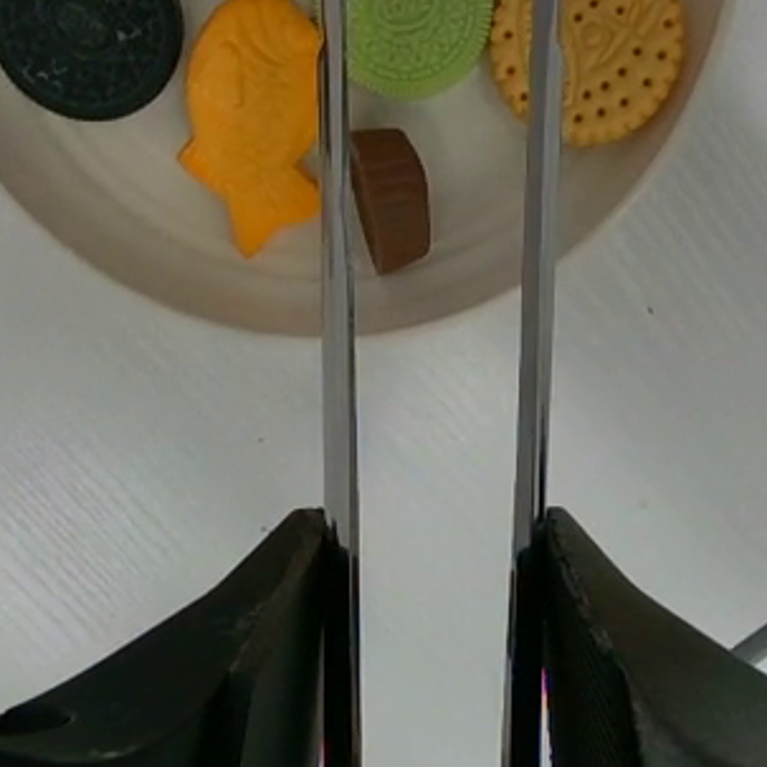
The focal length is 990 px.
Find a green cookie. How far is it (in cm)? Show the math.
Pixel: (416, 1)
Edges: (348, 3), (492, 3)
Size in pixels = 492 − 348 = 144 px
Actual size ≈ 3.5 cm
Distance = focal length × actual size / size in pixels = 990 × 3.5 / 144 = 24.1 cm
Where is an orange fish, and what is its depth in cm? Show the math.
Pixel: (249, 107)
Edges: (191, 121), (318, 123)
Size in pixels = √((318 − 191)² + (123 − 121)²) = 127 px
Actual size ≈ 3.1 cm
Distance = focal length × actual size / size in pixels = 990 × 3.1 / 127 = 24.2 cm
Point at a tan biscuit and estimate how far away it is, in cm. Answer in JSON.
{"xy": [588, 39], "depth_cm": 23.8}
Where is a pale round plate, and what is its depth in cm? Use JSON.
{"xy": [107, 203], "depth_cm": 25.3}
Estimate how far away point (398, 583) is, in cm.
29.7
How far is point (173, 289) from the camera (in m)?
0.249
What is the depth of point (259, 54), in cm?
23.4
